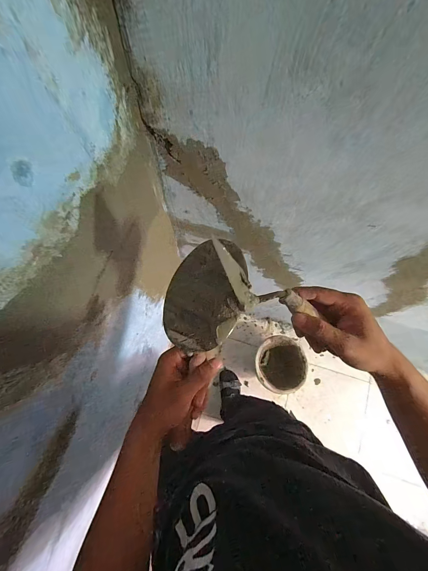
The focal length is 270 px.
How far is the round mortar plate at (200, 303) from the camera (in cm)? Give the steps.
Endpoints: (235, 244), (177, 347)
Actual span ≈ 16.4 cm
Span in the image = √((235 − 177)² + (347 − 244)²) = 118 px
Depth = focal length × actual span / span in the image = 270 × 16.4 / 118 = 37.5 cm
